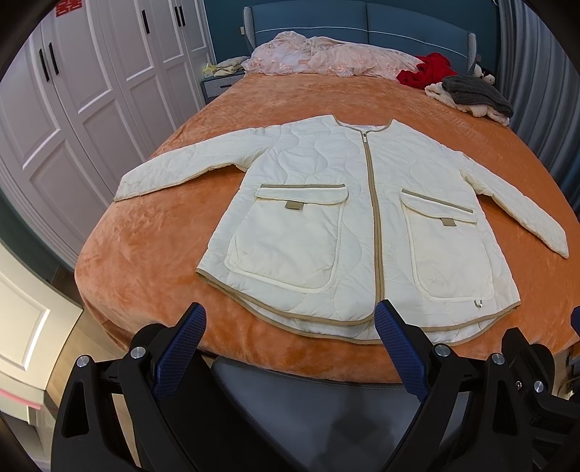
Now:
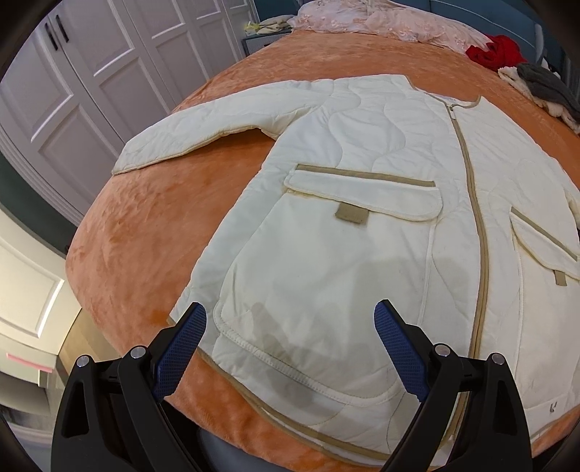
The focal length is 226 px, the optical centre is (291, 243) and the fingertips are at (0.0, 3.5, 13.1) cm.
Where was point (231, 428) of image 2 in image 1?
[240, 338]
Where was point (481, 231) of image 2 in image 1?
[375, 204]
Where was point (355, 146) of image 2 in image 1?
[295, 171]
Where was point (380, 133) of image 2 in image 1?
[311, 161]
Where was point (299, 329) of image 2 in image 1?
[273, 259]
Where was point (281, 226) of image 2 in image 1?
[256, 216]
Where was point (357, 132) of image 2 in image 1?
[296, 162]
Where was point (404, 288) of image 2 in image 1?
[325, 235]
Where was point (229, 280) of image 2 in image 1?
[232, 244]
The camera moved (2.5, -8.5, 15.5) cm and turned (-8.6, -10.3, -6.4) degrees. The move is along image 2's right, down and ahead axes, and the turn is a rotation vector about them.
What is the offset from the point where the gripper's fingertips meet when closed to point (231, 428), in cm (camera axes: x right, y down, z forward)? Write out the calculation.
Match in image 1: (240, 338)
Lens distortion: too large to triangulate
Estimated depth ~ 14.2 cm
Right of the camera ~ -5.3 cm
Down from the camera ~ 16.1 cm
From the fingertips = (right, down, depth) - fingertips = (-5.3, 16.1, 14.2) - (0.0, 3.5, 13.1) = (-5.3, 12.6, 1.1) cm
Would closing now pinch that exact spot? no
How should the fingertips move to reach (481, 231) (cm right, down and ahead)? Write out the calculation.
Match in image 1: (375, 204)
Lens distortion: large, but it has little effect on this depth
Without the rotation = (375, 204) rotated by (8.6, 10.3, 6.4) degrees = (436, 176)
Parallax in y = 176 - 231 = -55 px
Pixels from centre = 176 - 243 = -67 px
Depth = (focal length * move down - pixels from centre * move ahead) / parallax = (226 * (-8.5) - (-67) * 15.5) / (-55) = (-1921 - (-1038.5)) / (-55) = -882.5 / (-55) = 16.0 cm
Right of the camera ~ 18.4 cm
Down from the camera ~ -1.2 cm
From the fingertips = (right, down, depth) - fingertips = (18.4, -1.2, 16.0) - (0.0, 3.5, 13.1) = (18.4, -4.7, 2.9) cm
Would closing now pinch that exact spot? no
